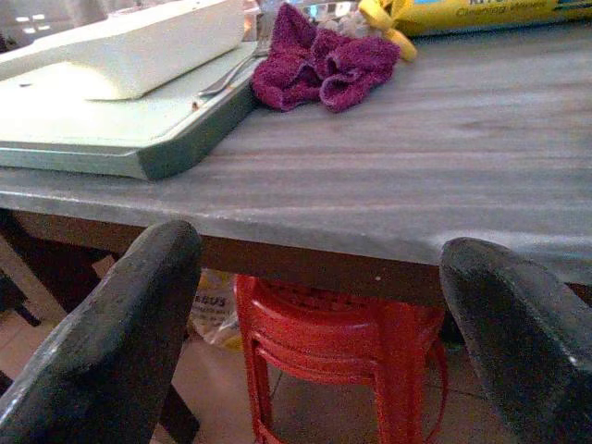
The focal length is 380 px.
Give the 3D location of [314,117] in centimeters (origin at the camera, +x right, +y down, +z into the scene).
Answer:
(1.1, -7.9, 28.8)

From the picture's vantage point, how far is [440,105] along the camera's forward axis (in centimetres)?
27.5

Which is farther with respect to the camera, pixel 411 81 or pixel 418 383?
pixel 418 383

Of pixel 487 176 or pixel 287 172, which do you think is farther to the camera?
pixel 287 172

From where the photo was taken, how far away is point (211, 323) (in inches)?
37.83

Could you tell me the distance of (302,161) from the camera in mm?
238

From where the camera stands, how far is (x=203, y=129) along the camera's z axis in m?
0.253

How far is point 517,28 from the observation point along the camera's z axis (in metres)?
0.410

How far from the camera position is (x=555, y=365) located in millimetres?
61

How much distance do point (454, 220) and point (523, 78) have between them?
7.75 inches

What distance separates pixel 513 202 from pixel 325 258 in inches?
3.73

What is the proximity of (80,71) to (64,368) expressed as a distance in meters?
0.314

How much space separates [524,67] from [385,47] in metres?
0.119

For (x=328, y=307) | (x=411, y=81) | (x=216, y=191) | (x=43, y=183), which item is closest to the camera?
(x=216, y=191)

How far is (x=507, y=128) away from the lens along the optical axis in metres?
0.235

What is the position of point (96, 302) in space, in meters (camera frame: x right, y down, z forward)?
(-0.035, 0.014, 0.065)

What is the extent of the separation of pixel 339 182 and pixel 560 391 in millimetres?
161

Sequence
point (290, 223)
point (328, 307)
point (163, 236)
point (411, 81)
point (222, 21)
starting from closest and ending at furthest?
point (163, 236) < point (290, 223) < point (411, 81) < point (222, 21) < point (328, 307)

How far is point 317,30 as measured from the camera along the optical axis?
13.31 inches

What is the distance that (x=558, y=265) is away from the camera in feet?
0.502

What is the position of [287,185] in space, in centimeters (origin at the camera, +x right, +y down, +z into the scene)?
(-0.8, -2.0, 21.8)

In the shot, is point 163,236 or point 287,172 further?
point 287,172

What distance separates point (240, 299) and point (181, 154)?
355 millimetres
